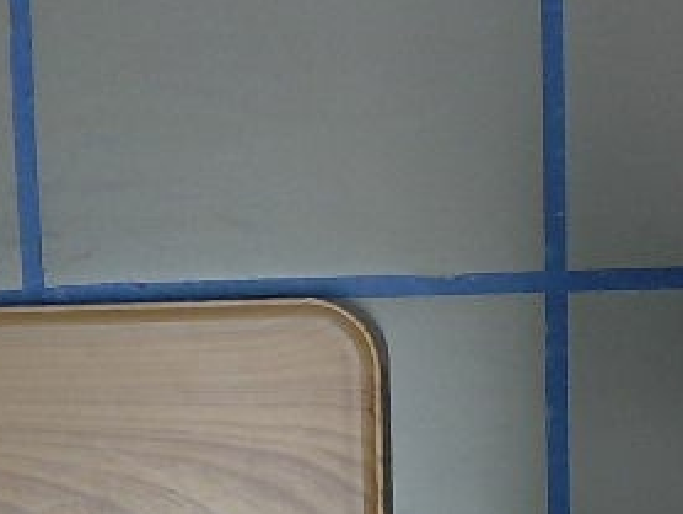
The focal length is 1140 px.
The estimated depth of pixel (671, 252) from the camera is 0.518 m.
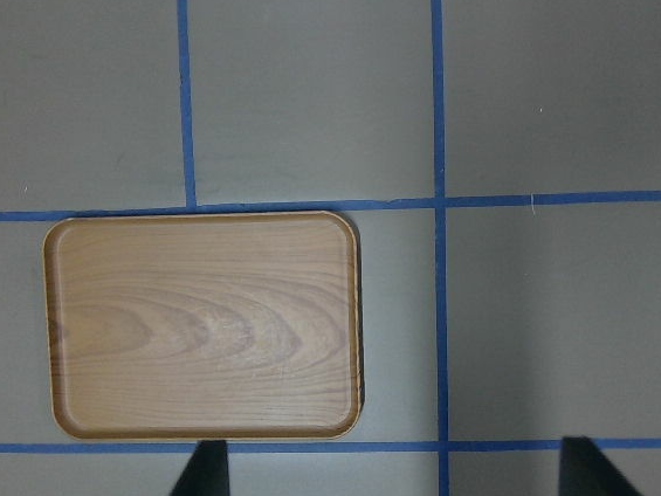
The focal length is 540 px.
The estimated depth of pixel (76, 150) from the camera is 0.545 m.
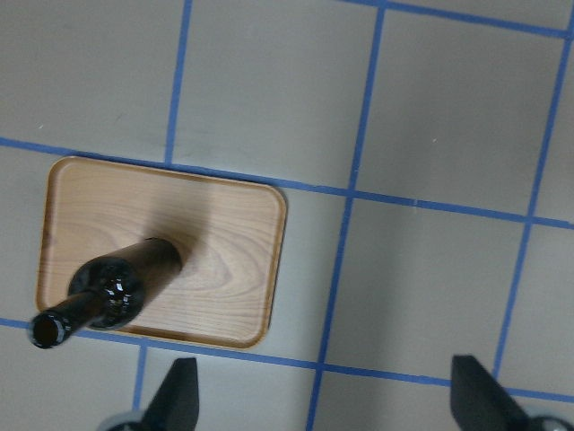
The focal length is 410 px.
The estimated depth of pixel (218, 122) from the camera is 0.537 m.
